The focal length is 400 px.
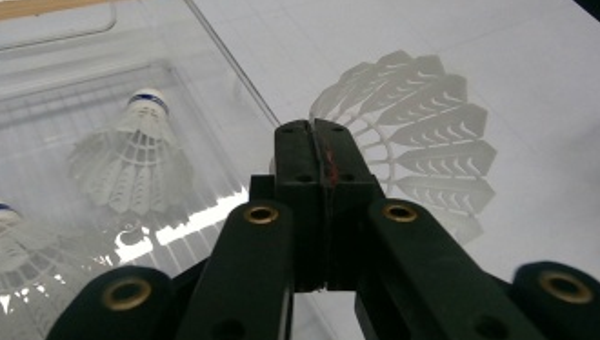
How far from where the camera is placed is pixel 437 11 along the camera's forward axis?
439 millimetres

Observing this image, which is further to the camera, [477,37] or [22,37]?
[477,37]

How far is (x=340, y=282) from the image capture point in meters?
0.092

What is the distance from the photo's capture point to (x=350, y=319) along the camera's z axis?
0.762ft

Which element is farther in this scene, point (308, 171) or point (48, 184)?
point (48, 184)

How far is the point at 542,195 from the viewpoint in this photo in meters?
0.329

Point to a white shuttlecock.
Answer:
(411, 133)

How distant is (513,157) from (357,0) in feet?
0.711

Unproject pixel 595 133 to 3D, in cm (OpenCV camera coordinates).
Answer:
(28.9, -3.6, 39.3)

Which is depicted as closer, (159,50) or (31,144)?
(31,144)

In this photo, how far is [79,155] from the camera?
0.743ft

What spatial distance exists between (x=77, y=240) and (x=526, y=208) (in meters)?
0.319

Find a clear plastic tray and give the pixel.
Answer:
(202, 53)

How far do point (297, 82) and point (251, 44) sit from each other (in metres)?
0.054

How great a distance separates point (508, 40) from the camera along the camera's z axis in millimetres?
444

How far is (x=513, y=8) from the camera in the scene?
1.593 ft

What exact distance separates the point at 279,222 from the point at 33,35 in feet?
0.999

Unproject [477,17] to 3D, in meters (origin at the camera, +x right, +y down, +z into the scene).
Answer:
(0.200, -0.173, 0.454)

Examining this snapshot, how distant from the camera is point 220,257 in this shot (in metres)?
0.067
